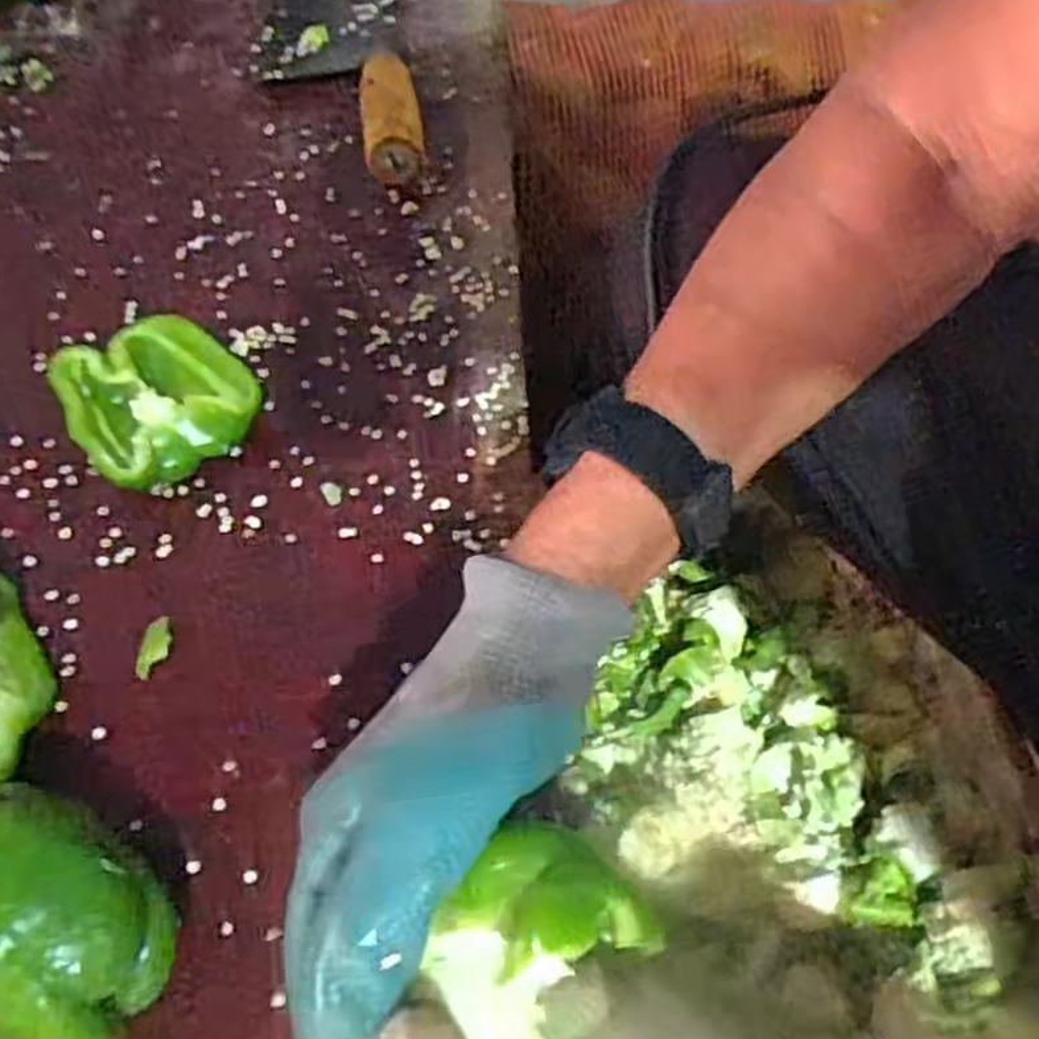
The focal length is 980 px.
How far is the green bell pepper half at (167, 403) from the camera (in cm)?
43.9
